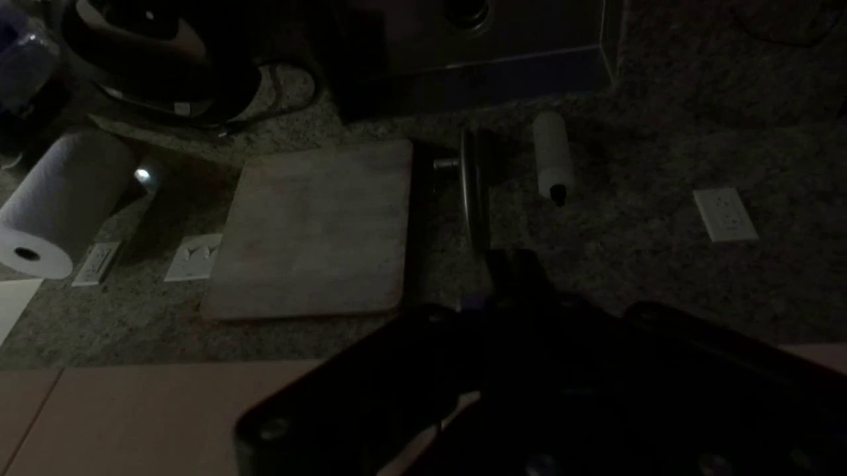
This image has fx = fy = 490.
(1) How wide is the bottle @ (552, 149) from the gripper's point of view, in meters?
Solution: about 0.062 meters
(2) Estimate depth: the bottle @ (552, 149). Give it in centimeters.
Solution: about 86.6 centimeters
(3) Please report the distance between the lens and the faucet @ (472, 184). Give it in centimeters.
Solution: about 66.9 centimeters
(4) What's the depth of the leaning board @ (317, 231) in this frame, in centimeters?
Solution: about 92.5 centimeters
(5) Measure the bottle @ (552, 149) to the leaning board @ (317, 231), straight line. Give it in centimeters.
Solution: about 46.0 centimeters
